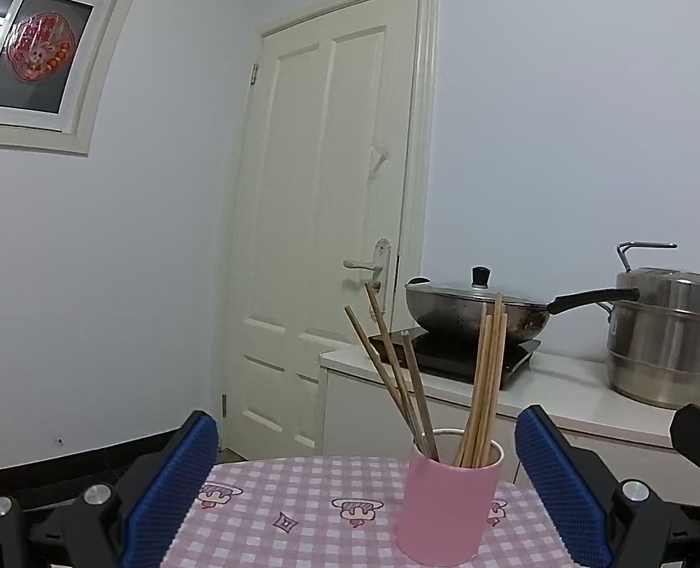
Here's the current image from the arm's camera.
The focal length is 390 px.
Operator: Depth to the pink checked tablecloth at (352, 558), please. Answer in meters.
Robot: 0.28 m.
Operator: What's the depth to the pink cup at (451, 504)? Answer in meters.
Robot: 0.27 m.
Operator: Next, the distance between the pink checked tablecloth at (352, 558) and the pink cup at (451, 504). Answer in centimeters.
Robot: 10 cm.
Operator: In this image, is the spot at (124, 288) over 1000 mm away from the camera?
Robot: Yes.
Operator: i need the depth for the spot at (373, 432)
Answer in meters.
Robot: 0.66 m.
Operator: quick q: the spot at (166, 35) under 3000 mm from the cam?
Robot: Yes.
